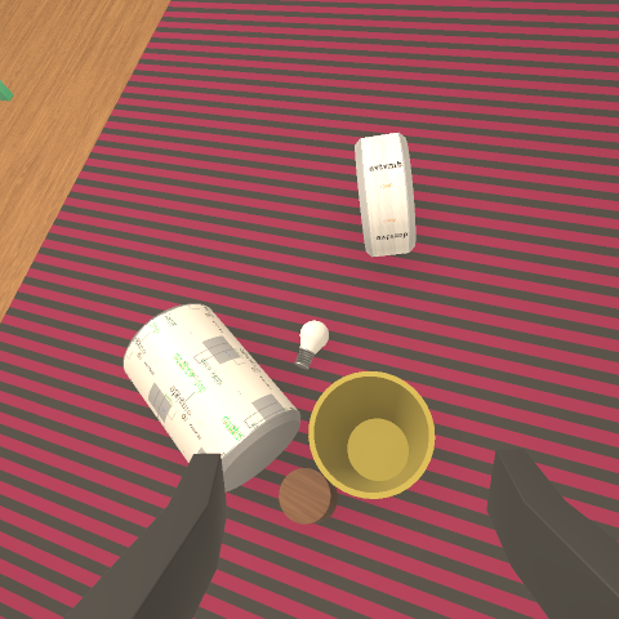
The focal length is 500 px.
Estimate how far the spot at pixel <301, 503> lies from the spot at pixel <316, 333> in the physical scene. About 12 cm.
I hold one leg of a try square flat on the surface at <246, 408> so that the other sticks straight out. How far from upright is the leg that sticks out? About 26°.
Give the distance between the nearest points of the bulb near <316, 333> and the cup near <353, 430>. About 5 cm.
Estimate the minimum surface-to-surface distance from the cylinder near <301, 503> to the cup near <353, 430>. About 1 cm.
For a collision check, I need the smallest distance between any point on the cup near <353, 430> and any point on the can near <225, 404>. About 2 cm.
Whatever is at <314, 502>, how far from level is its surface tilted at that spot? About 0°.
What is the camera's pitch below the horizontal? About 66°.
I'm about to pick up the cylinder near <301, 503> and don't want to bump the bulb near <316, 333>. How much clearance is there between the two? About 7 cm.
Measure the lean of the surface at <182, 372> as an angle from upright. About 89°.
